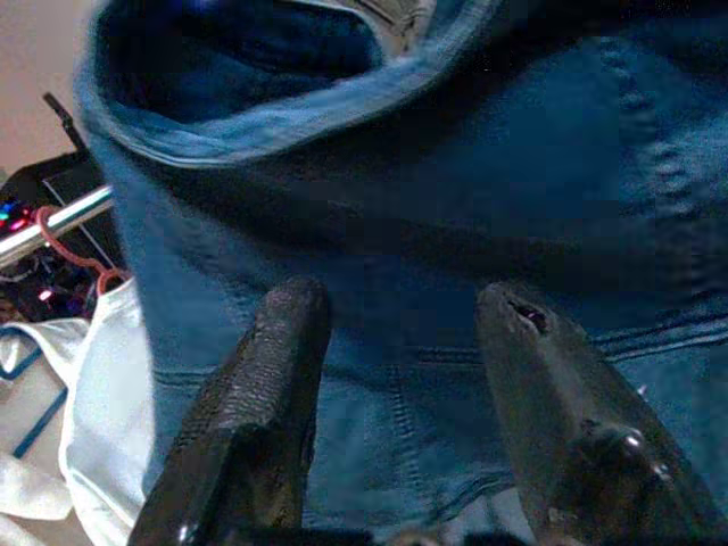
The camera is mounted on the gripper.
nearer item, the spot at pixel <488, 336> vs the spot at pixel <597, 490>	The spot at pixel <597, 490>
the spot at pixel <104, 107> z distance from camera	6.0 inches
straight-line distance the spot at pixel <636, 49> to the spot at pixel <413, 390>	6.0 inches
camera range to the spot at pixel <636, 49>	5.9 inches
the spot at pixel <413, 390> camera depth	7.9 inches
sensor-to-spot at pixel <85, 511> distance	14.1 inches
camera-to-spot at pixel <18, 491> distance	14.3 inches
